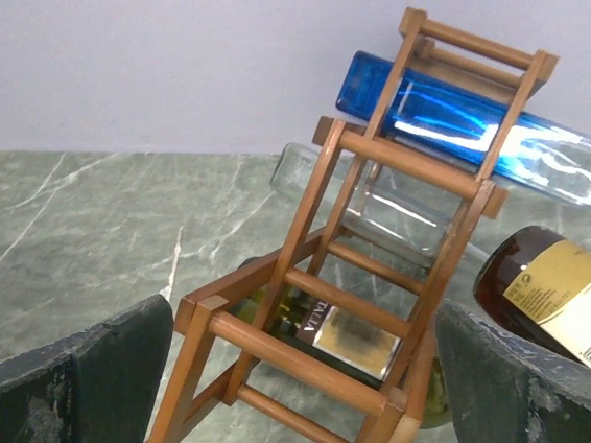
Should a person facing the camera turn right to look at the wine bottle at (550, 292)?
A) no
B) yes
A)
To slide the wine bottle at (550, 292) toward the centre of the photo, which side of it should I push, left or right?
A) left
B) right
B)
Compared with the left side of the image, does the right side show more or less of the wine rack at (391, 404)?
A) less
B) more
B)
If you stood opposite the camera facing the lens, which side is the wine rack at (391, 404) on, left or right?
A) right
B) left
B)
